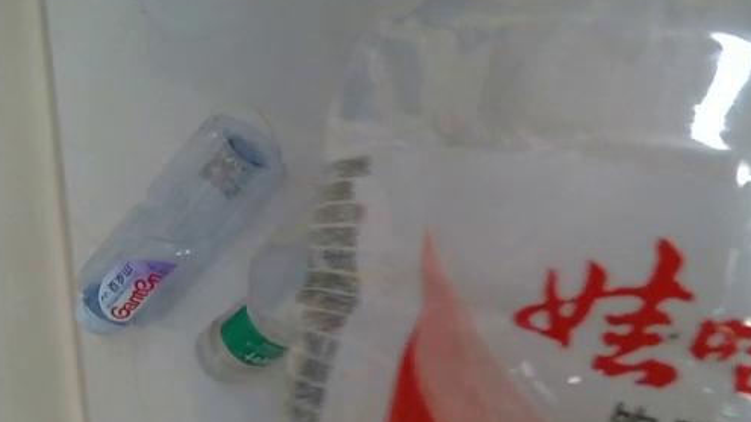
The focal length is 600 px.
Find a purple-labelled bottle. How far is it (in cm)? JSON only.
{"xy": [162, 250], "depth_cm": 36.0}
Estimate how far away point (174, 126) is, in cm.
42.7
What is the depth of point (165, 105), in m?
0.432
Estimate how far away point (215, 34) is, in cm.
41.0
